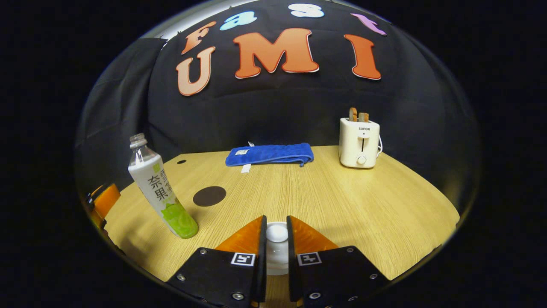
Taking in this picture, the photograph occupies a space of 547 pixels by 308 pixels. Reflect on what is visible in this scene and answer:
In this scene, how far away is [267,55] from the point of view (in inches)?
16.96

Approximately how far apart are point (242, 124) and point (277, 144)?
0.206 m

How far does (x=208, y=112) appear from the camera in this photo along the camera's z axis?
1.983ft

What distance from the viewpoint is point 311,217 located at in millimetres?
226

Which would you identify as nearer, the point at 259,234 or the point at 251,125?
the point at 259,234

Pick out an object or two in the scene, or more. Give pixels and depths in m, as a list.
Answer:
- round white lid knob (277, 234): 0.116 m

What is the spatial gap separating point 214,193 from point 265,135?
41.3 centimetres

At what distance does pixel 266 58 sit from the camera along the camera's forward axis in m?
0.440

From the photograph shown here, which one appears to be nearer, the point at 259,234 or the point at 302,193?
the point at 259,234

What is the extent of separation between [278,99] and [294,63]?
20.1 centimetres

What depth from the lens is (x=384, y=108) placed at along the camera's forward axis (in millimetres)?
469

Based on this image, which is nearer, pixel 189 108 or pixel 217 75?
pixel 217 75

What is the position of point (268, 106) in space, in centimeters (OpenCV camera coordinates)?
(-2.4, -25.9, 57.1)

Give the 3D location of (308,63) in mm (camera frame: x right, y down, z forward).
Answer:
(149, -448, 434)

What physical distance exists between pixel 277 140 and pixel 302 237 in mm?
583

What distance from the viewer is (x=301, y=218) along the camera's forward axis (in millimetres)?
228

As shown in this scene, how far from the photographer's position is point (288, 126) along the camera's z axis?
1.998ft

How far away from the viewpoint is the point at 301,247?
0.083m
